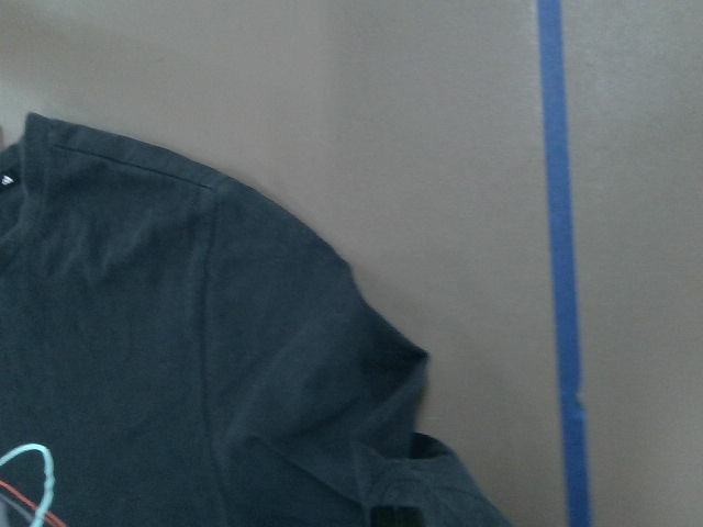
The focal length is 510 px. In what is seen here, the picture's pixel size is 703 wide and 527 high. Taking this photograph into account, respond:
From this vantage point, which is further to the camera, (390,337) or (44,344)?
(44,344)

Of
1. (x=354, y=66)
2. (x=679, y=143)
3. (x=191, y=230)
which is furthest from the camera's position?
(x=191, y=230)

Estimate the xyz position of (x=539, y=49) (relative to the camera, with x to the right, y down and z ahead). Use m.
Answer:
(0.086, -0.097, 0.233)

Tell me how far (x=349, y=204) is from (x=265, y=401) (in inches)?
4.19

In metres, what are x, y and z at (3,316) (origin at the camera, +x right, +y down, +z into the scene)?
(-0.224, 0.035, 0.325)

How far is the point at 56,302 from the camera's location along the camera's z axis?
31.3cm

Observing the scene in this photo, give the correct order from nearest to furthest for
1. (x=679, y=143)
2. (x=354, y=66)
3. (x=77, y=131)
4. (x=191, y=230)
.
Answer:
(x=679, y=143), (x=354, y=66), (x=191, y=230), (x=77, y=131)

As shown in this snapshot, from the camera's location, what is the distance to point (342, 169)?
10.24 inches

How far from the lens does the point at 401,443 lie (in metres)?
0.236

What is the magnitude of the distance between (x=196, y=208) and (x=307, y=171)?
0.068 meters

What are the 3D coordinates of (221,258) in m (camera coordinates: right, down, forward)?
(-0.071, -0.002, 0.275)

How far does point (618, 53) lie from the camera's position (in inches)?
8.74

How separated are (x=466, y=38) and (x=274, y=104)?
0.104m

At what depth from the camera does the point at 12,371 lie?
0.321m

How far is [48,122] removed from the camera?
1.040ft

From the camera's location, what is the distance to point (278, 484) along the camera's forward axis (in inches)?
9.71

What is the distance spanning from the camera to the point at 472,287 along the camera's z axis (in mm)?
236

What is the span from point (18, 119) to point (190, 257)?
0.167 meters

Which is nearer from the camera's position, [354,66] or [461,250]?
[461,250]

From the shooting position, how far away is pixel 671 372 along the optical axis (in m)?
0.209

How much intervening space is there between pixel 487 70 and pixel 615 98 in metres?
0.058

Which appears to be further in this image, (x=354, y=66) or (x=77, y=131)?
(x=77, y=131)

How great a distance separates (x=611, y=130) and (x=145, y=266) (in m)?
0.251
